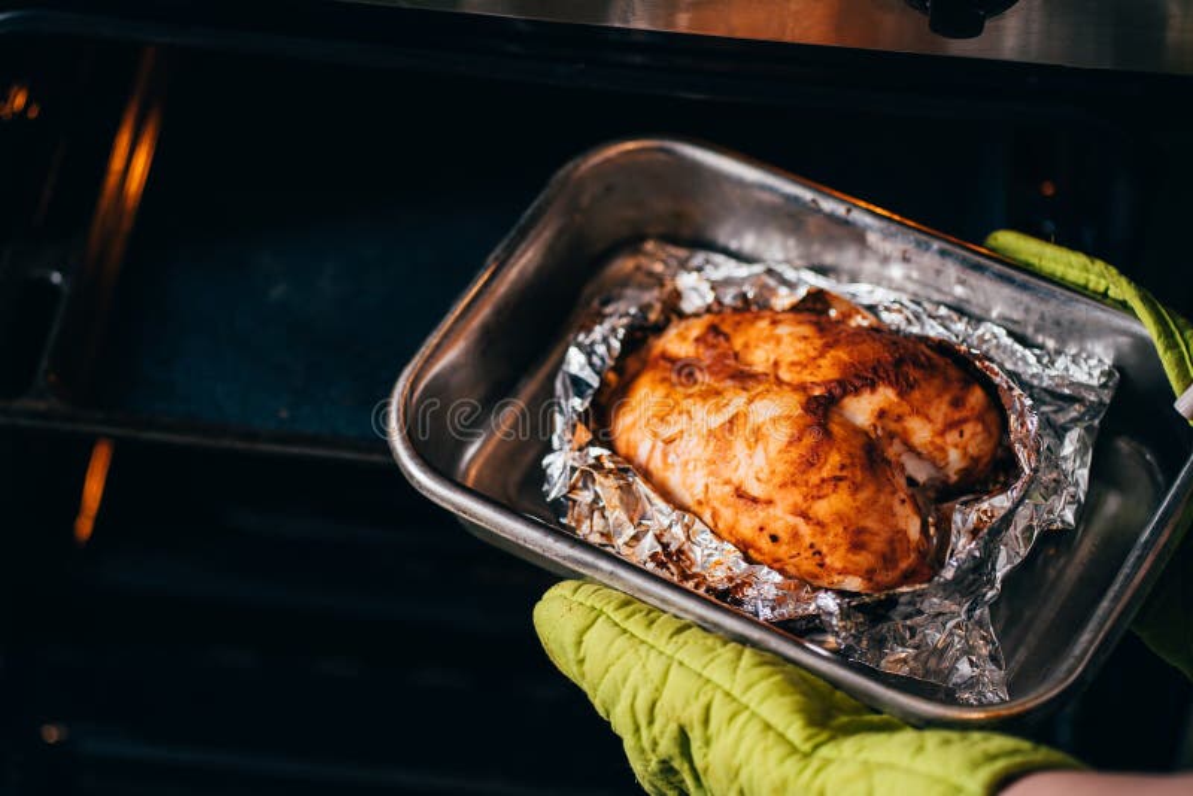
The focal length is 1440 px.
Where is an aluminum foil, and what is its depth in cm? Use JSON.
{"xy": [767, 595], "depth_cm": 57.0}
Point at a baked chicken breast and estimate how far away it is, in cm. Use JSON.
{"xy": [807, 437], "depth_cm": 56.7}
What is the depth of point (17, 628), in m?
0.753
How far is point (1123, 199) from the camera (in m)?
0.641
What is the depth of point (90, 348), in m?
0.696
